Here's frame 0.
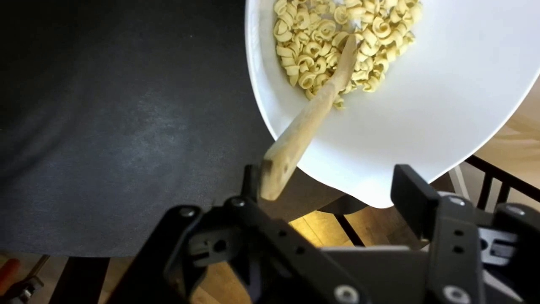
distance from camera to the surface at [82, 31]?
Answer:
33.4 centimeters
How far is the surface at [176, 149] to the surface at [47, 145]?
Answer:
14.7 centimeters
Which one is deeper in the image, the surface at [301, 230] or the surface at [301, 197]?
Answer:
the surface at [301, 230]
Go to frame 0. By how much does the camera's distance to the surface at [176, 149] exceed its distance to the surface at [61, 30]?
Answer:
8.5 centimeters
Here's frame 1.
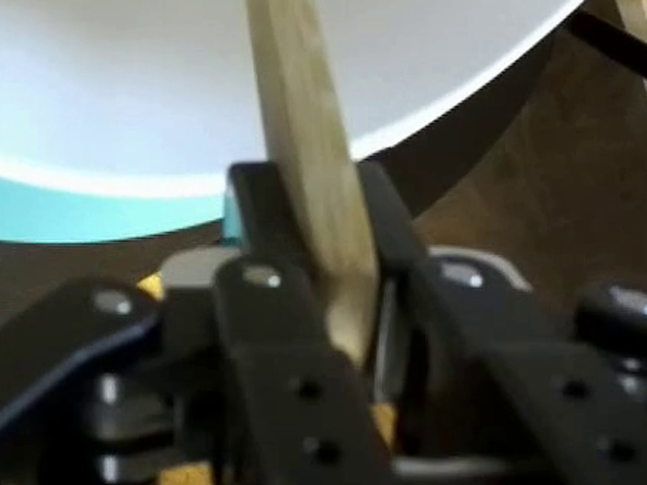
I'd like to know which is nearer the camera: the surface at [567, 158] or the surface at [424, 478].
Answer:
the surface at [424, 478]
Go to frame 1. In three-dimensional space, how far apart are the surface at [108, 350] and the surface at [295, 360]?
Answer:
2.2 centimeters
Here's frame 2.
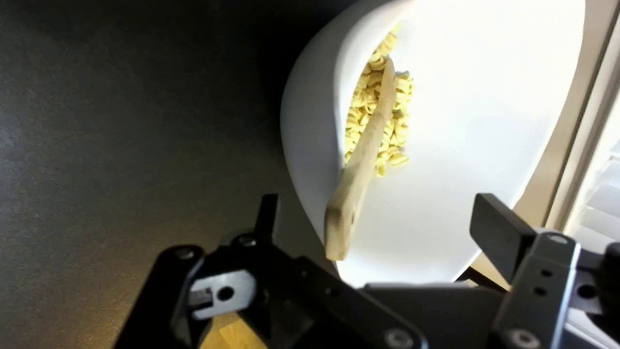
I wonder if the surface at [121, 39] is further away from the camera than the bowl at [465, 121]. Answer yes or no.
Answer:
no
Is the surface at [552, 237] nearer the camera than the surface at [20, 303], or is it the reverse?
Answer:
the surface at [552, 237]
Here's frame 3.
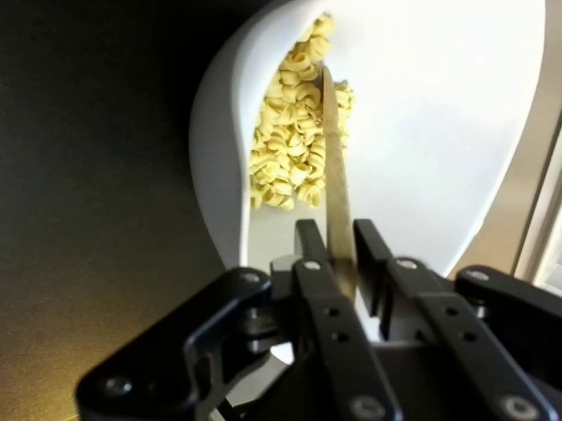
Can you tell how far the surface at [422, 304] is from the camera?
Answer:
10.4 centimeters
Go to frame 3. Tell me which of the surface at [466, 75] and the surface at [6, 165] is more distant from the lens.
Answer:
the surface at [466, 75]
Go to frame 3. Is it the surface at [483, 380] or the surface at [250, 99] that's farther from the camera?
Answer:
the surface at [250, 99]
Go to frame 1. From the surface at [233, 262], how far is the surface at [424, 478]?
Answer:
4.3 centimeters
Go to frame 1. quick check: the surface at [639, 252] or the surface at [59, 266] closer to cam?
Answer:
the surface at [59, 266]
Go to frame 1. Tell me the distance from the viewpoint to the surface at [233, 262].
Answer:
13.5 centimeters
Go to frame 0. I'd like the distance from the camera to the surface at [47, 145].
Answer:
37.1 centimeters
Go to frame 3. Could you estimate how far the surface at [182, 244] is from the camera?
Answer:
39.0 centimeters
